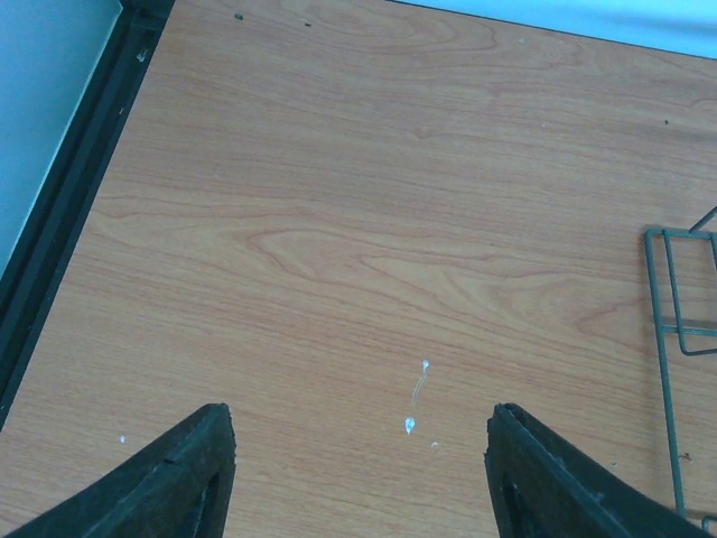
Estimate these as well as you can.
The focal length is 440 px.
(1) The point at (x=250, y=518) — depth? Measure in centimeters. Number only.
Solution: 23.2
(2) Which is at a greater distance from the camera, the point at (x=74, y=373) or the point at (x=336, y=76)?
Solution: point at (x=336, y=76)
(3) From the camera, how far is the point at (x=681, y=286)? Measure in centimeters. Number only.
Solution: 26.5
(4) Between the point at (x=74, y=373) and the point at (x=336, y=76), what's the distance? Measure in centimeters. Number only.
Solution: 25.1
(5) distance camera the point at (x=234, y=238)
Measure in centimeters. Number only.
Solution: 27.3
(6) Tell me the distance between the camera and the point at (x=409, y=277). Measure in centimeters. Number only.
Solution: 26.6
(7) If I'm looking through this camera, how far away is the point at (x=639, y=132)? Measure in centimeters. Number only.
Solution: 29.2
